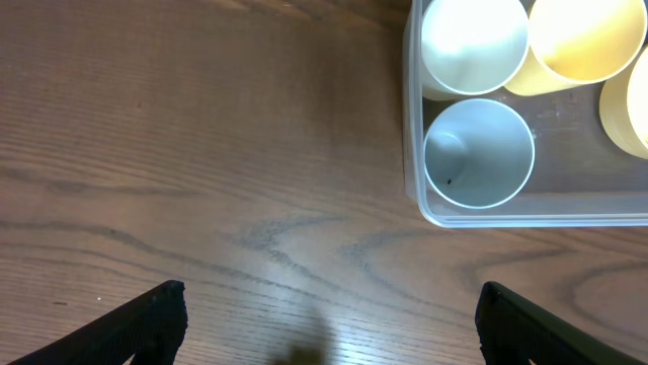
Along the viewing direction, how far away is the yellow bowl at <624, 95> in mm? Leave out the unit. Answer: 266
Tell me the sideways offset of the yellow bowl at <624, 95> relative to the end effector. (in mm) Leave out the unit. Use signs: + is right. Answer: 244
